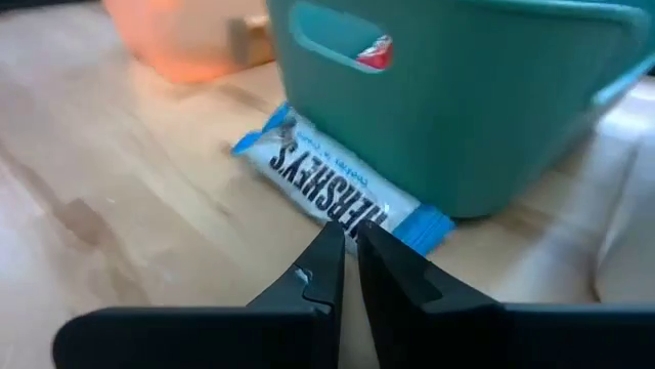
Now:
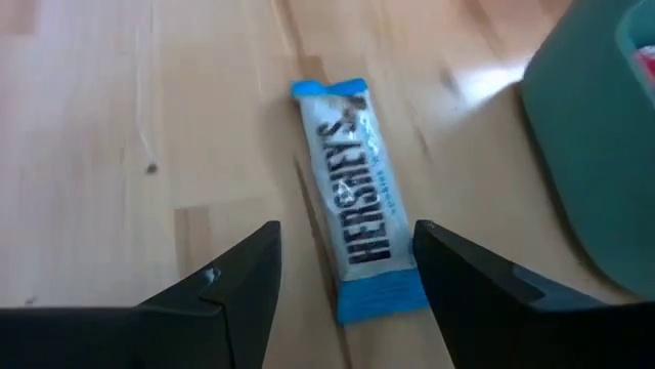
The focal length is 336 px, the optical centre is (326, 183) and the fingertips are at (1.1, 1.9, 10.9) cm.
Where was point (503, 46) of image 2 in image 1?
[271, 105]
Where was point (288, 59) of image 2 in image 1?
[39, 218]
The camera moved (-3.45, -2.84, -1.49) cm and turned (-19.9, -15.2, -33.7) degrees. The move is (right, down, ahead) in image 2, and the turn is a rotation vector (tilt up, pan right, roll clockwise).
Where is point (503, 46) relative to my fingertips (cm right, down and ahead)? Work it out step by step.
In image 1: (271, 105)
Lens distortion: small
Without the rotation = (271, 105) rotated by (19.9, 15.2, 33.7) degrees = (455, -24)
Disparity in y = -24 - 46 = -70 px
Pixels from centre = -24 - 183 = -207 px
Depth = (focal length * move down - pixels from centre * move ahead) / disparity = (336 * (-2.84) - (-207) * (-1.49)) / (-70) = (-954.24 - 308.43) / (-70) = -1262.67 / (-70) = 18.0 cm
Right of the camera = (x - centre x) * depth / focal length = (503 - 326) * 18.0 / 336 = 9.5 cm
Down from the camera = (y - centre y) * depth / focal length = (46 - 183) * 18.0 / 336 = -7.3 cm
From the fingertips = (right, down, depth) - fingertips = (9.5, -7.3, 18.0) - (1.1, 1.9, 10.9) = (8.4, -9.2, 7.1) cm
Would the fingertips close on that exact spot? no
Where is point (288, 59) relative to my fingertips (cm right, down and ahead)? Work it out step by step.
In image 1: (39, 218)
Lens distortion: small
Without the rotation = (39, 218) rotated by (19.9, 15.2, 33.7) degrees = (202, -23)
Disparity in x = 202 - 288 = -86 px
Pixels from centre = 202 - 326 = -124 px
Depth = (focal length * move right - pixels from centre * move ahead) / disparity = (336 * (-3.45) - (-124) * (-1.49)) / (-86) = (-1159.2 - 184.76) / (-86) = -1343.96 / (-86) = 15.6 cm
Right of the camera = (x - centre x) * depth / focal length = (288 - 326) * 15.6 / 336 = -1.8 cm
Down from the camera = (y - centre y) * depth / focal length = (59 - 183) * 15.6 / 336 = -5.8 cm
From the fingertips = (right, down, depth) - fingertips = (-1.8, -5.8, 15.6) - (1.1, 1.9, 10.9) = (-2.9, -7.7, 4.7) cm
Would the fingertips close on that exact spot? no
